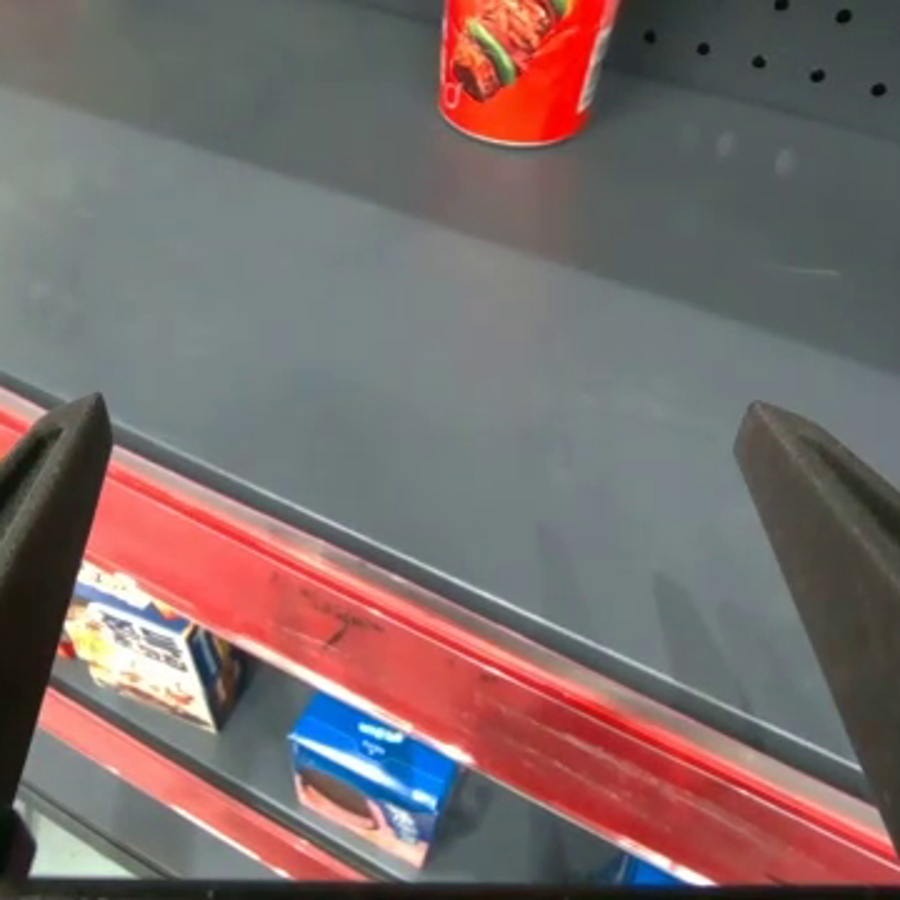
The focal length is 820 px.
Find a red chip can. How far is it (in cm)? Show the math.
Location: (521, 46)
Endpoints: (441, 73), (596, 73)
Span in the image = 596 − 441 = 155 px
Actual span ≈ 6.6 cm
Depth = focal length × actual span / span in the image = 820 × 6.6 / 155 = 34.9 cm
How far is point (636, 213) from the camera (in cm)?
33.4
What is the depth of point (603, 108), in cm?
38.1
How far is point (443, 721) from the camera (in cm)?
23.7
